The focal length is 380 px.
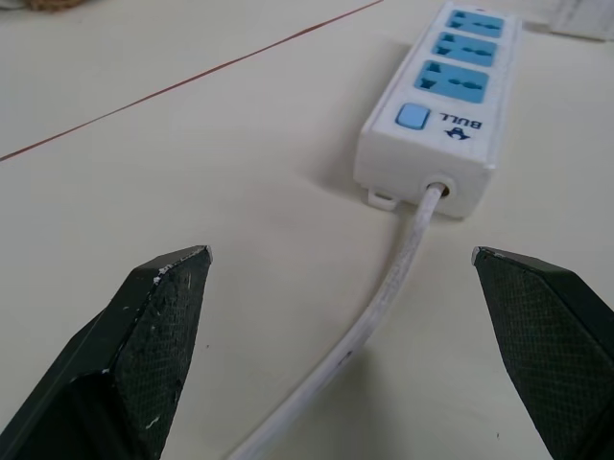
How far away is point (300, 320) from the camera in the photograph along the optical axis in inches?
4.87

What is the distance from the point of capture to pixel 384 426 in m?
0.106

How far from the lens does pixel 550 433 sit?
7.0 centimetres

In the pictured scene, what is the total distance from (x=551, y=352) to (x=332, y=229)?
9.4 centimetres

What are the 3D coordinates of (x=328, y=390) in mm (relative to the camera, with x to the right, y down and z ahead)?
(6, 47, 111)

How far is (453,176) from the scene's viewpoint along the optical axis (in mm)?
146

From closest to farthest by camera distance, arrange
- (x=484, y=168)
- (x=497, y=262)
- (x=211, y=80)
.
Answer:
(x=497, y=262), (x=484, y=168), (x=211, y=80)

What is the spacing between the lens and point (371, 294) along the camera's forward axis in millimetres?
134

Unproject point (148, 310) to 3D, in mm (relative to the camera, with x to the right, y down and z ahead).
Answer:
(-27, 13, 64)

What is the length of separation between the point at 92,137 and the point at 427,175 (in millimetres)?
159

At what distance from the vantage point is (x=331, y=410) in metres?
0.108

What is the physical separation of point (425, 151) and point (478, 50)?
0.095m

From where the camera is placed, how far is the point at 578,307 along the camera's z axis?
65 millimetres

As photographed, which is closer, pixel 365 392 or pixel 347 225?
pixel 365 392

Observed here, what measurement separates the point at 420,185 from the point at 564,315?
0.093m

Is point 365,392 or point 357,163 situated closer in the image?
point 365,392

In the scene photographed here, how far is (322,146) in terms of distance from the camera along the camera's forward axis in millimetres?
187

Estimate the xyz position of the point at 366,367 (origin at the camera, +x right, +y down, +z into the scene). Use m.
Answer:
(0.018, 0.042, 0.116)

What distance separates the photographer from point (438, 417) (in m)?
0.106

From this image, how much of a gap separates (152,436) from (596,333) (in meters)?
0.077

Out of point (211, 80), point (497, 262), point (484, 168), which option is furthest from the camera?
point (211, 80)

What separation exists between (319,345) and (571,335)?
70 mm

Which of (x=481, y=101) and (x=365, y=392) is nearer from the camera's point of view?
(x=365, y=392)
